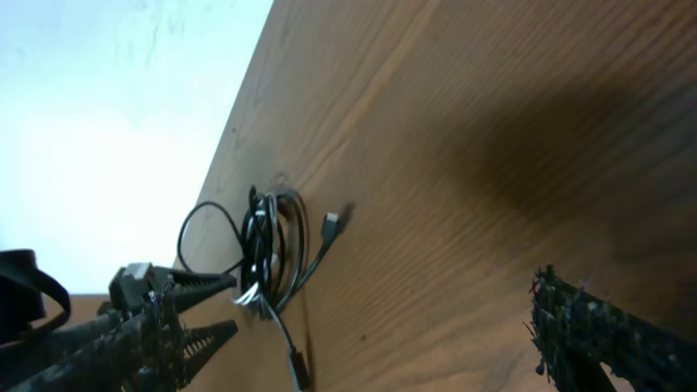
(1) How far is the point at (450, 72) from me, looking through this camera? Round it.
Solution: Roughly 0.19 m from the viewpoint.
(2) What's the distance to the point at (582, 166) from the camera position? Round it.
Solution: The point at (582, 166) sits about 0.13 m away.
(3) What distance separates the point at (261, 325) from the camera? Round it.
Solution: I'd say 0.36 m.
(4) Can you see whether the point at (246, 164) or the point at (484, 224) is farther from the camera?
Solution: the point at (246, 164)
